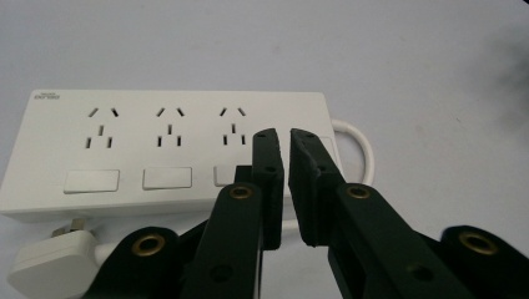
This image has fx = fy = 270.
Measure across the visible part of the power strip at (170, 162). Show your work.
Physical size ≈ 8.8 cm
Edge pixels: (170, 91), (170, 212)
Apparent size = 212 − 91 = 121 px
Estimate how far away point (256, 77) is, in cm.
24.9
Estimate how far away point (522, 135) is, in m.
0.271
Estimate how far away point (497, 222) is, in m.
0.223
